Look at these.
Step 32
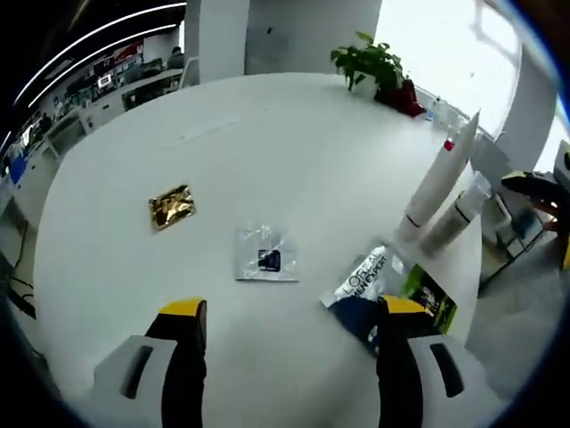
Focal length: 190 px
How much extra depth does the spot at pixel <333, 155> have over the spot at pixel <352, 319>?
0.174 m.

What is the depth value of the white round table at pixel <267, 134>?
0.351 m.

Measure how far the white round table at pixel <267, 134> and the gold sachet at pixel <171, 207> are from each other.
0.232 m.

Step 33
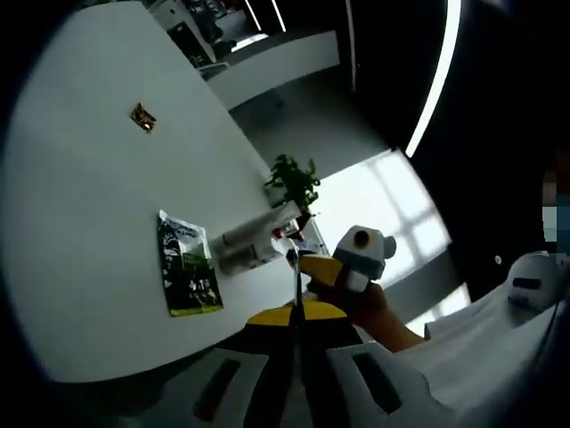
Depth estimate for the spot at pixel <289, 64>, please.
2.295 m.

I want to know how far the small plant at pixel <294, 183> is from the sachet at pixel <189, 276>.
0.907 m.

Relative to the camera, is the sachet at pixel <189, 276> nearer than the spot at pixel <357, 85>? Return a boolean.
True

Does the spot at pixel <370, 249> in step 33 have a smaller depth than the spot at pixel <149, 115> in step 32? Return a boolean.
True

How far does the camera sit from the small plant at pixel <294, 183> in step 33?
1.094 m.

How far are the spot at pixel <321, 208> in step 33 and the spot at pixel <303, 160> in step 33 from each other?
0.815 m.

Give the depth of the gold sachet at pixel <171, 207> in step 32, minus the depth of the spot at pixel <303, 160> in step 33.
-2.612 m.

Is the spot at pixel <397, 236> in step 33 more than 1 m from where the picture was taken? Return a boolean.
True

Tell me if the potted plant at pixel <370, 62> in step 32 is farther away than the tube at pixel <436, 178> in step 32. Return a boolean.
True

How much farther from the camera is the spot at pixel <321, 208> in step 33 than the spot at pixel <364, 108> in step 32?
2.020 m.

